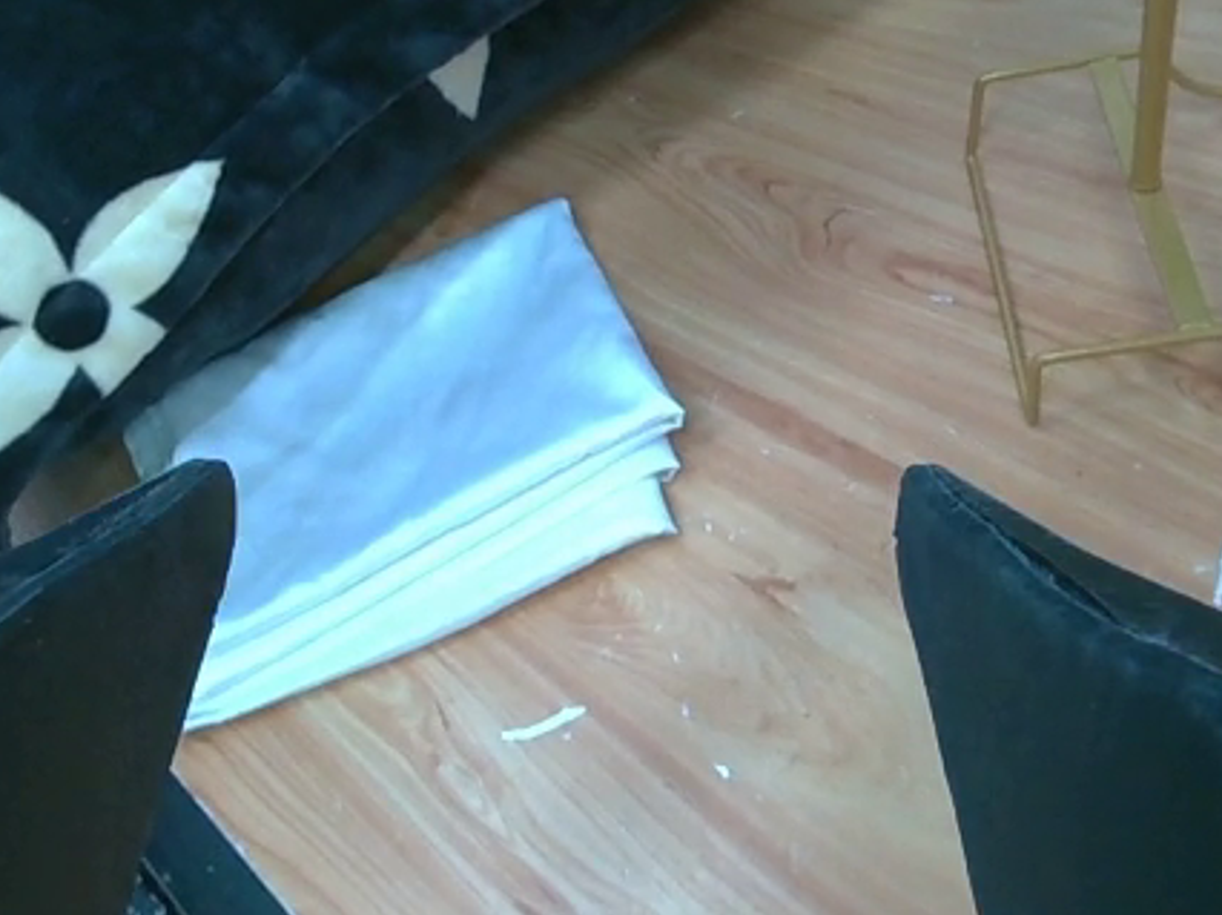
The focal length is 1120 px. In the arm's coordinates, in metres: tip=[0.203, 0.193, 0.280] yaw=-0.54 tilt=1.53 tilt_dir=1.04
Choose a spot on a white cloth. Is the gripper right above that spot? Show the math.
White cloth: pixel (440, 440)
Going straight down, the gripper lands at: (832, 905)
Offset right in the image ≈ -0.150 m
Offset up in the image ≈ 0.197 m
Image right, in the arm's axes = (cos(yaw), sin(yaw)) = (cos(-0.54), sin(-0.54)) = (0.858, -0.514)
Image up, in the arm's axes = (-sin(yaw), cos(yaw)) = (0.514, 0.858)
Move = offset right × image right + offset up × image up = -0.150 × (0.858, -0.514) + 0.197 × (0.514, 0.858) = (-0.027, 0.246) m
Target = tip + move = (0.203, 0.193) + (-0.027, 0.246) = (0.176, 0.439) m
Length of the move = √((-0.027)² + 0.246²) = 0.247 m
Lined up (within 0.02 m)? 0.247 ≥ 0.02, so no
